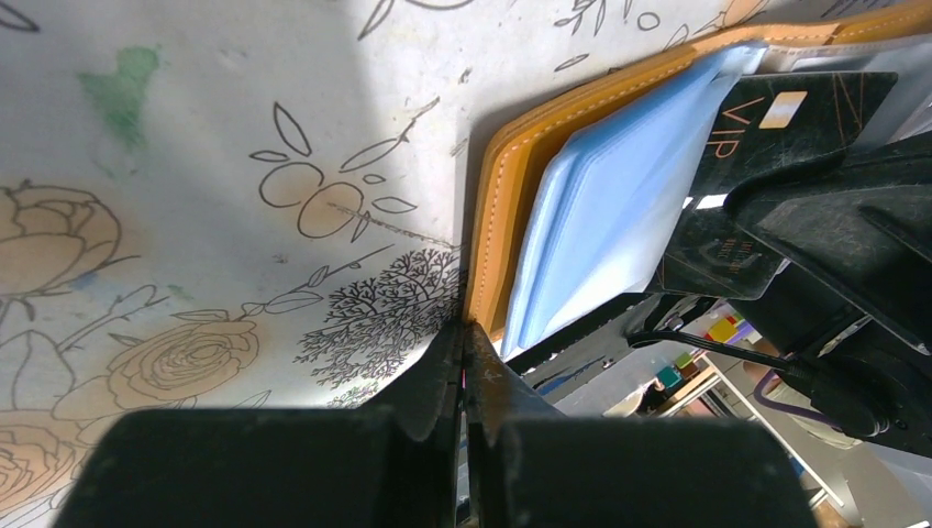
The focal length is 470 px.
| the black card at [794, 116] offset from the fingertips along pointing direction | 1.3 in. |
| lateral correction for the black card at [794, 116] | Right. |
